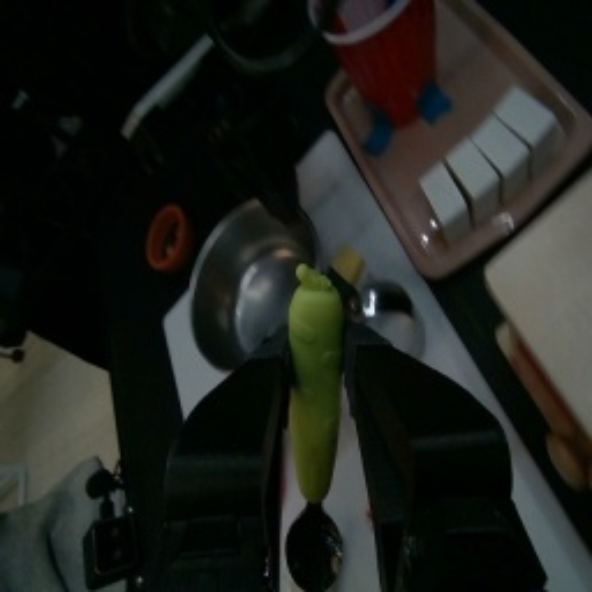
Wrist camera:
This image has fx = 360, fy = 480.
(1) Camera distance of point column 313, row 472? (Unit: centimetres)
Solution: Approx. 14.3 centimetres
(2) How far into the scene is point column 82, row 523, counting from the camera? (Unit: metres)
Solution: Approx. 0.657 metres
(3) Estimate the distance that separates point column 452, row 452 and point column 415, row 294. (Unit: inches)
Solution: Approx. 9.7 inches
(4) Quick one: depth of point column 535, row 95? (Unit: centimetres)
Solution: Approx. 29.6 centimetres
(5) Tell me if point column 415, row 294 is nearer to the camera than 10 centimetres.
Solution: No
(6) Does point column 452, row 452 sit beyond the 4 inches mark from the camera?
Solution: No
